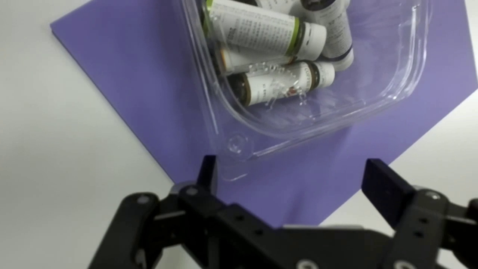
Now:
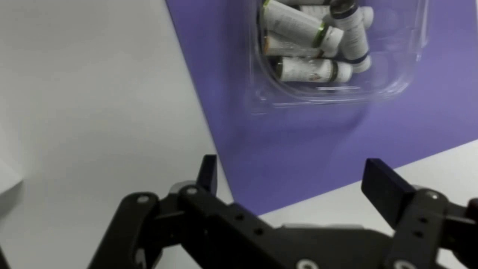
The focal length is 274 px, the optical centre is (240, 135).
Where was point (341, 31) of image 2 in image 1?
[323, 27]
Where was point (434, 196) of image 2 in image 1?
on the gripper
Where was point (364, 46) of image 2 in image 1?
[348, 37]
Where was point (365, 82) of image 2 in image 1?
[346, 75]
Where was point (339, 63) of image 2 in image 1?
[319, 65]
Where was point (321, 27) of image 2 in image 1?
[296, 28]
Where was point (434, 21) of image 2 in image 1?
out of view
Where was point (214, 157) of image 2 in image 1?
on the gripper
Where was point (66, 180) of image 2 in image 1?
out of view
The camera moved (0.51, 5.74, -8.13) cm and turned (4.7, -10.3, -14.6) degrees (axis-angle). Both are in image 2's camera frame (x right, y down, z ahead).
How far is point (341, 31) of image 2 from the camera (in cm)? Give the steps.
Match in image 1: (323, 27)
Lens distortion: small
With the camera's turn undone = (323, 27) rotated by (-4.7, 10.3, 14.6) degrees = (401, 76)
Disparity in x = 401 − 341 = 60 px
Pixels from centre = 401 − 240 = 161 px
Depth = (focal length × move right − pixels from centre × move ahead) ÷ disparity = (274 × 0.51 − 161 × (-8.13)) ÷ 60 = (139.74 − (-1308.93)) ÷ 60 = 1448.67 ÷ 60 = 24.1 cm
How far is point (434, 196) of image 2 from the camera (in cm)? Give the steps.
Match in image 1: it moves with the camera, so can't triangulate
Depth by eye ≈ 11.5 cm
